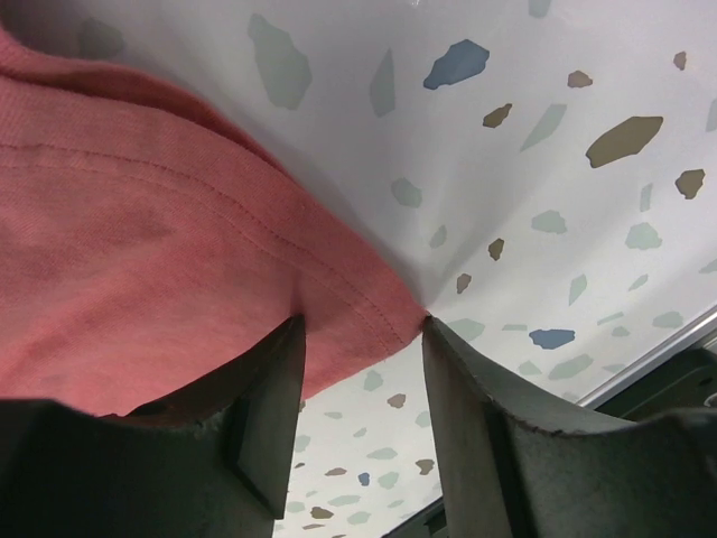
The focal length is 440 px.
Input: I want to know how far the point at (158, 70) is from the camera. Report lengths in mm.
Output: about 95 mm
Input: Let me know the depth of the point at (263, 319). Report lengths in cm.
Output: about 14 cm
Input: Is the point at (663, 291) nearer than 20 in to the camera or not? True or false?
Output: true
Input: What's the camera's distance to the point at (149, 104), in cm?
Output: about 10 cm
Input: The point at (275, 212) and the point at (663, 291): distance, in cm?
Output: about 15 cm
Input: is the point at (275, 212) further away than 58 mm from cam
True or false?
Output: true
